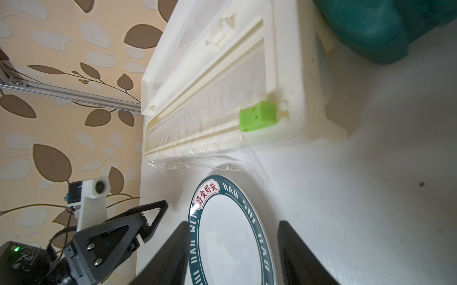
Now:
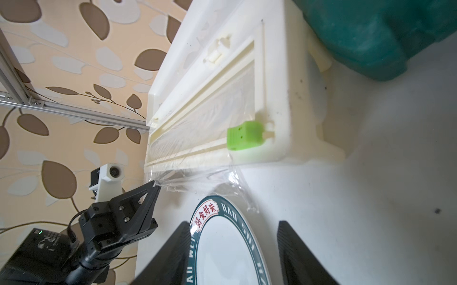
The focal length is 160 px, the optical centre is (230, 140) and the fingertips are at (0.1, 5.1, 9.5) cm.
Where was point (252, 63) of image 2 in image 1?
[260, 44]
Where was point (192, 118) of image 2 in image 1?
[194, 100]
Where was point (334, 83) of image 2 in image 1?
[337, 65]
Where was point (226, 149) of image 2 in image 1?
[237, 131]
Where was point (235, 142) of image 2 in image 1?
[248, 123]
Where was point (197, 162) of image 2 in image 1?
[203, 144]
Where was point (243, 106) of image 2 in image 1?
[252, 88]
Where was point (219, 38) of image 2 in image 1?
[224, 17]
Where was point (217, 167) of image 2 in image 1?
[226, 150]
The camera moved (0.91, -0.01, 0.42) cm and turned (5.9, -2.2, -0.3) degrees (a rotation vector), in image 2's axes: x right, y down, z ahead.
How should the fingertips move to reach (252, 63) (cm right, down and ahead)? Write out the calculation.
In image 1: (260, 44)
Lens distortion: small
Corrected for the turn = (260, 44) rotated by (-5.9, 2.2, 0.3) degrees = (265, 65)
Shift in x = 265 - 252 = 13 px
Pixels from centre = 265 - 230 = 35 px
Depth = (focal length · move right - pixels from centre · move ahead) / shift = (160 · 0.91 - 35 · 0.42) / 13 = (145.6 - 14.7) / 13 = 130.9 / 13 = 10.1 cm
Right of the camera ≈ 1.4 cm
Down from the camera ≈ -4.5 cm
Offset = (right, down, depth) - fingertips = (1.4, -4.5, 10.1) - (0.1, 5.1, 9.5) = (1.3, -9.6, 0.6) cm
Would the fingertips close on that exact spot? no
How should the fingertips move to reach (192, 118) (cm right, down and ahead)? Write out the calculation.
In image 1: (194, 100)
Lens distortion: small
Corrected for the turn = (194, 100) rotated by (-5.9, 2.2, 0.3) degrees = (201, 117)
Shift in x = 201 - 192 = 9 px, too small to triangulate
Depth ≈ 17.4 cm
Right of the camera ≈ -4.0 cm
Down from the camera ≈ -2.3 cm
Offset = (right, down, depth) - fingertips = (-4.0, -2.3, 17.4) - (0.1, 5.1, 9.5) = (-4.1, -7.4, 7.9) cm
Would the fingertips close on that exact spot? no
